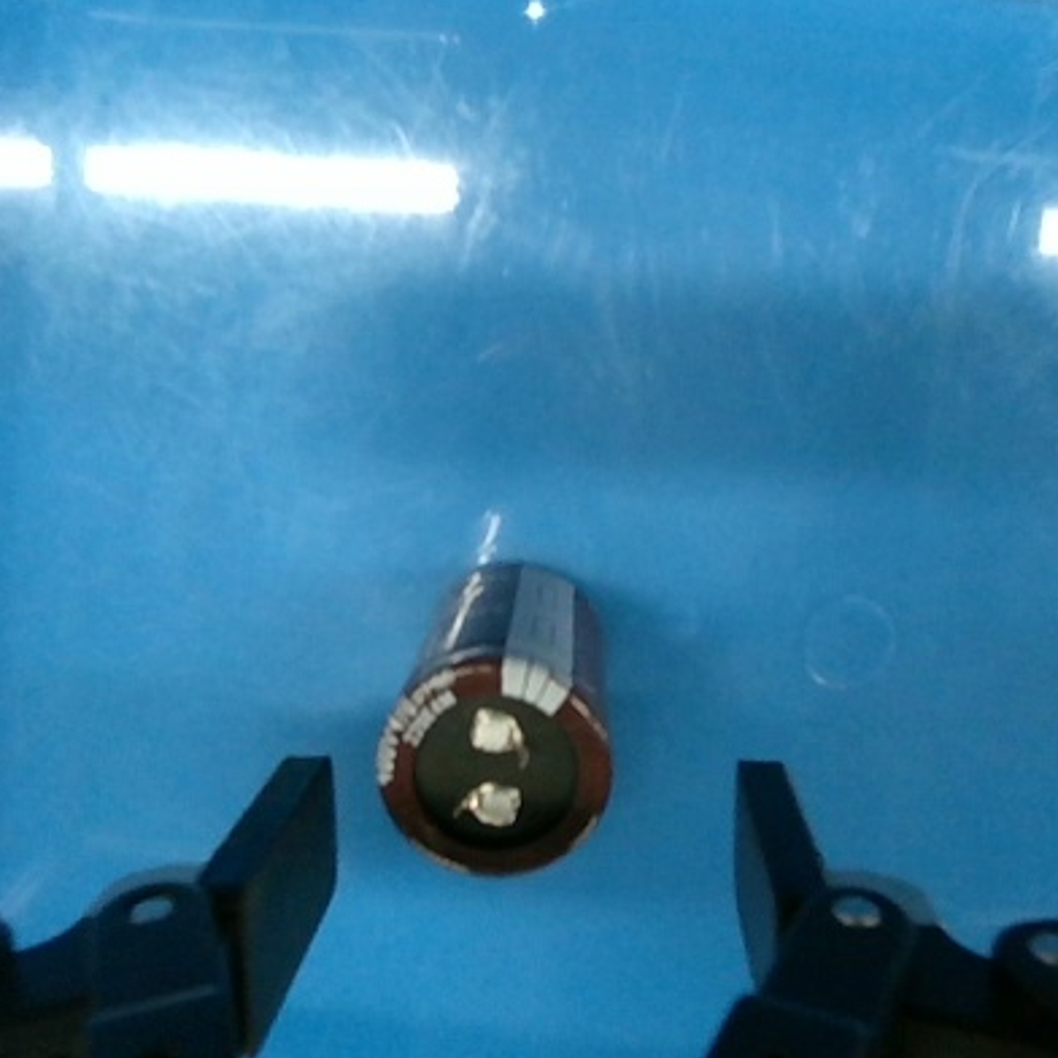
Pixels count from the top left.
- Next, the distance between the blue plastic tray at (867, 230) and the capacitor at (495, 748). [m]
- I'd say 0.100 meters.
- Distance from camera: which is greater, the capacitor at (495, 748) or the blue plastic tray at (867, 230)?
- The blue plastic tray, I'd say.
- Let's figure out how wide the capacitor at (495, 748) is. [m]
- I'd say 0.027 meters.
